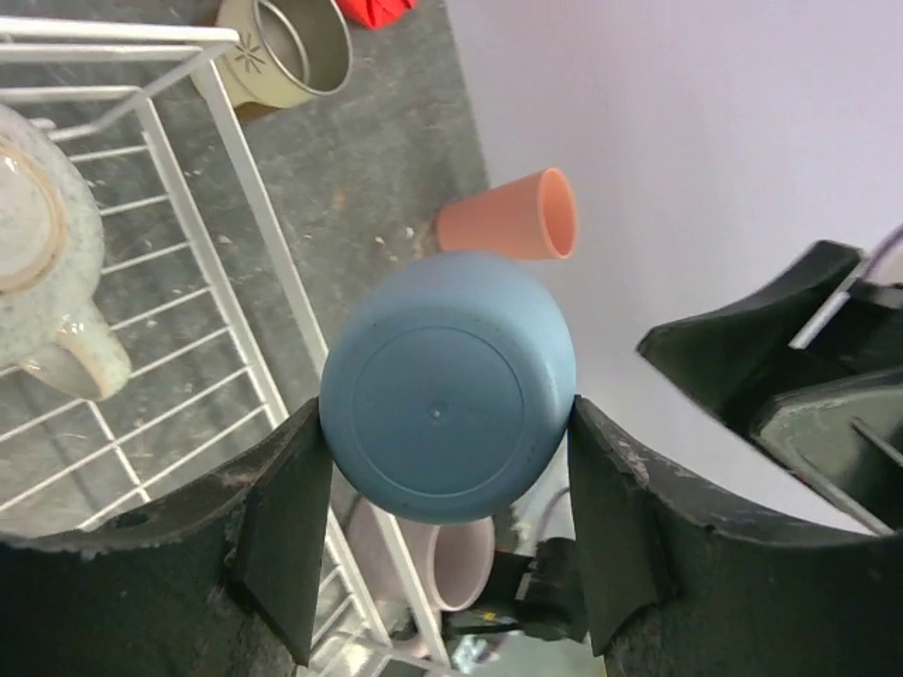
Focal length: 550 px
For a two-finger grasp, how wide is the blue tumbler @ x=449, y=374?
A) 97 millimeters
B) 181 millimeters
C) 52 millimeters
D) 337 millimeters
C
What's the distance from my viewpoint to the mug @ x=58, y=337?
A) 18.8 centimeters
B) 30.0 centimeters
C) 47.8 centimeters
A
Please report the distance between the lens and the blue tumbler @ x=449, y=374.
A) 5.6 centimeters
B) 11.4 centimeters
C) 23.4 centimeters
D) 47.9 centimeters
B
